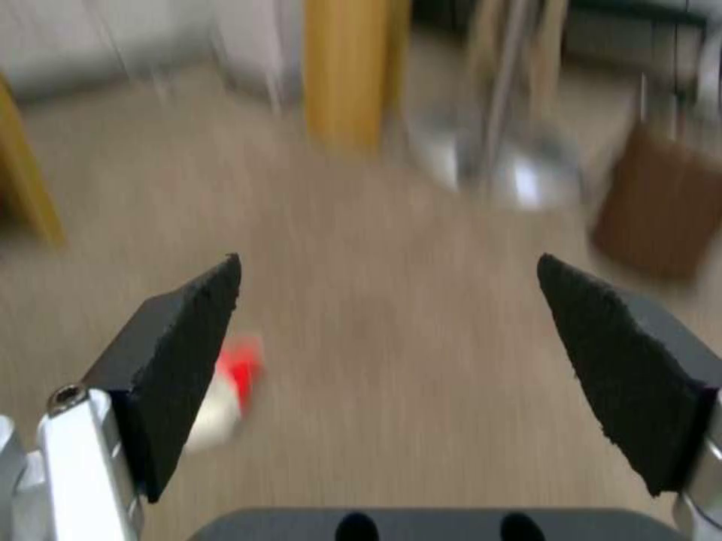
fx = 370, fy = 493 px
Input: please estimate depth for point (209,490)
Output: Its depth is about 18.3 inches.
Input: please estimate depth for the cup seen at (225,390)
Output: Its depth is about 20.0 inches.
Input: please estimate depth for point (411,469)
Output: Its depth is about 19.9 inches.
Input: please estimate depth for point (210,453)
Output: Its depth is about 19.5 inches.
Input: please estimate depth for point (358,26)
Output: Its depth is about 37.6 inches.
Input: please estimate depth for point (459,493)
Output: Its depth is about 19.2 inches.
